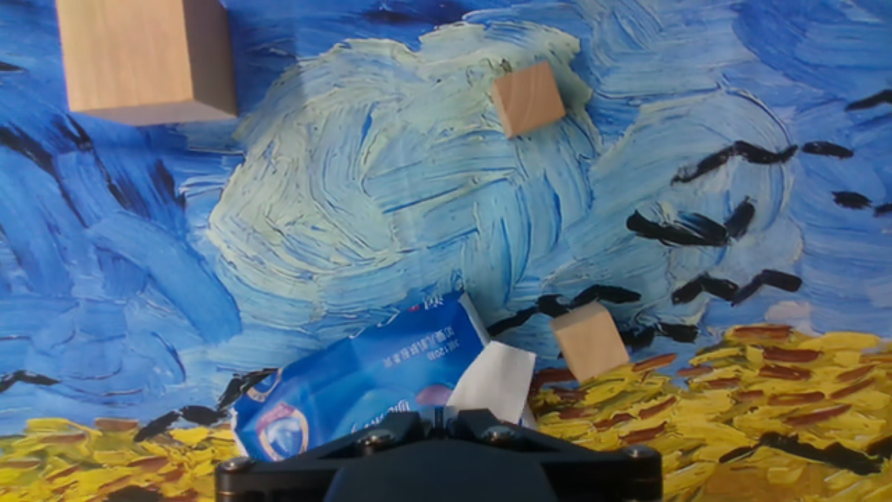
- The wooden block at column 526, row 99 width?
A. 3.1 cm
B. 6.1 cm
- A.
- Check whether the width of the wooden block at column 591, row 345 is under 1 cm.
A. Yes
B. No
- B.
